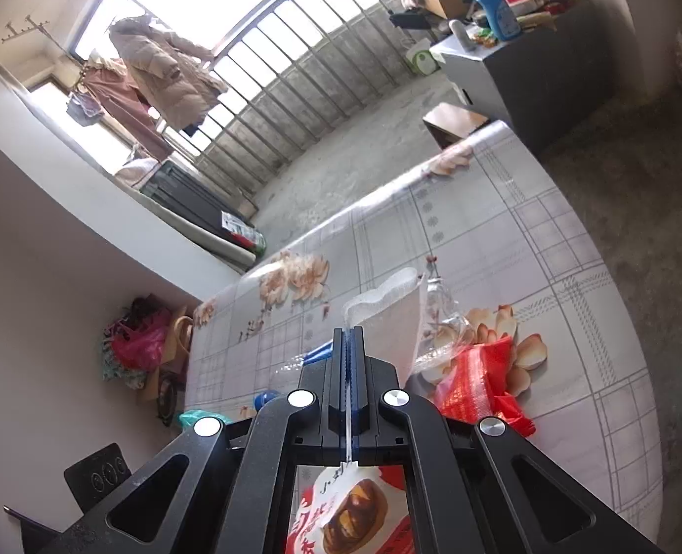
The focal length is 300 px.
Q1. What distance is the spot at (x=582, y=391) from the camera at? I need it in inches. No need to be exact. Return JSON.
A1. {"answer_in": 6}

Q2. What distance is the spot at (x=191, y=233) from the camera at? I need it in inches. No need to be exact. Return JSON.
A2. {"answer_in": 54}

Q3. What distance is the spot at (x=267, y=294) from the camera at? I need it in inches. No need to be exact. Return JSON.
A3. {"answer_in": 18}

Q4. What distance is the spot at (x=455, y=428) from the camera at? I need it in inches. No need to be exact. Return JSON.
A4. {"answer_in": 3}

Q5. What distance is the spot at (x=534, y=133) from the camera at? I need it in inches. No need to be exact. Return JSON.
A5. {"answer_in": 30}

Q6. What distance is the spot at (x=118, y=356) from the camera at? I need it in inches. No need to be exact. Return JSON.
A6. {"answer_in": 41}

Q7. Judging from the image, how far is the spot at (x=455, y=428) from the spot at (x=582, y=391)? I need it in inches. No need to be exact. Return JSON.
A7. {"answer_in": 6}

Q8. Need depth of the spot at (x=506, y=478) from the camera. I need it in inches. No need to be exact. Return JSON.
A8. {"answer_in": 2}

